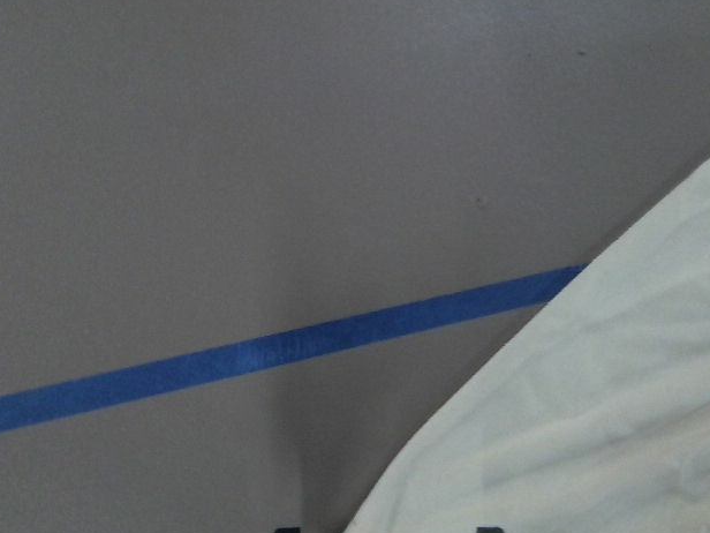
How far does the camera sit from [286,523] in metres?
0.162

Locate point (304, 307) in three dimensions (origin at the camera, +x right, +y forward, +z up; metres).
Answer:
(-0.016, 0.170, -0.013)

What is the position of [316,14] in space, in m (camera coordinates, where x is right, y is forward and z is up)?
(-0.013, 0.182, 0.086)

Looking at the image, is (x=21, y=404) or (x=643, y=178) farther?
(x=643, y=178)

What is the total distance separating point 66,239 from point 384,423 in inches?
4.45

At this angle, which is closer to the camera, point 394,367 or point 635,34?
point 394,367

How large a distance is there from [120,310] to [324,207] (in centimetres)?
7.0

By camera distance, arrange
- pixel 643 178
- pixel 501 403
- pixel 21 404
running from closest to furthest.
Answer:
pixel 21 404 → pixel 501 403 → pixel 643 178

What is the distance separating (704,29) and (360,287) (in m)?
0.170

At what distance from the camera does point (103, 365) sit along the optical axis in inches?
6.25

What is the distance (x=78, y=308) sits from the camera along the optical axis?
0.523 feet

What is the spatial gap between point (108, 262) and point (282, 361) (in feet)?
0.200

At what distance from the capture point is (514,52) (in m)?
0.193

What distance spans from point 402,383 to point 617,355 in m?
0.075

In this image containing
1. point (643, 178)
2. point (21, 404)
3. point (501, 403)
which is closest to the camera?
point (21, 404)

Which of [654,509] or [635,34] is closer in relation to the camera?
[654,509]

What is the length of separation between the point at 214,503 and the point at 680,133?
0.207 meters

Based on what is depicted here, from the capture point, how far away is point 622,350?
0.184 m

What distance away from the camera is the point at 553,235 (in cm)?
18.7

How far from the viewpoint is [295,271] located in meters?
0.171

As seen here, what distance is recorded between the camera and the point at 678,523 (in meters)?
0.180

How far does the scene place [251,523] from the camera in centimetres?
16.1

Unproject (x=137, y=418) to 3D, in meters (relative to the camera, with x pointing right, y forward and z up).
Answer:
(-0.065, 0.159, -0.045)
